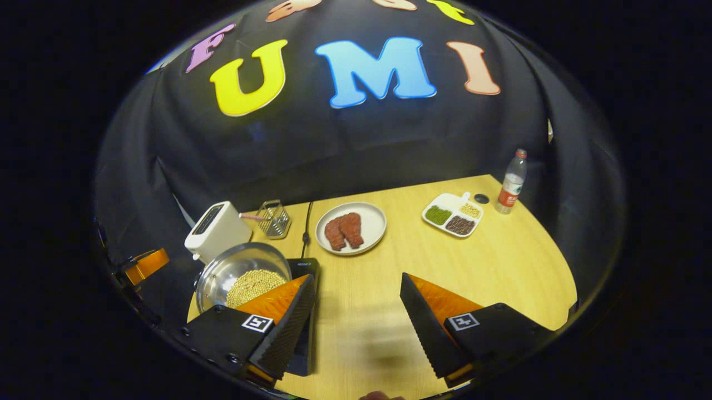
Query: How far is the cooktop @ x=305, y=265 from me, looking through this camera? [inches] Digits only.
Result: 14.7
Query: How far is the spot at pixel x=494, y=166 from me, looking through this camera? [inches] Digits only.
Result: 23.3
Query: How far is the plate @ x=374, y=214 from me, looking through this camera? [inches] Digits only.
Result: 21.6
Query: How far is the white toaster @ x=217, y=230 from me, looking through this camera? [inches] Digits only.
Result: 15.9
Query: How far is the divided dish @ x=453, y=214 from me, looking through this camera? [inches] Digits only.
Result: 18.3
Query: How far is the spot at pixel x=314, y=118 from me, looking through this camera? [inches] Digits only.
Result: 19.5
